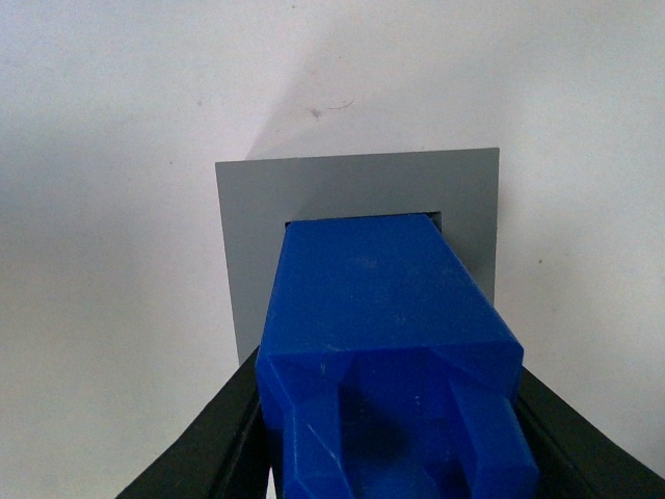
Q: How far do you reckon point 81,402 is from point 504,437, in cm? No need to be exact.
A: Approximately 23cm.
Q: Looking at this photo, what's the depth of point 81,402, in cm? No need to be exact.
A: 22cm, roughly.
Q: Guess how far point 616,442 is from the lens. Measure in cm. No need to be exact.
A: The camera is 27cm from point 616,442.
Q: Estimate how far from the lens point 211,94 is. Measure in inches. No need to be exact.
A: Roughly 8in.
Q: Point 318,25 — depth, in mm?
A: Somewhere near 199mm.
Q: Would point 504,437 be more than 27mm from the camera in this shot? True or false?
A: True
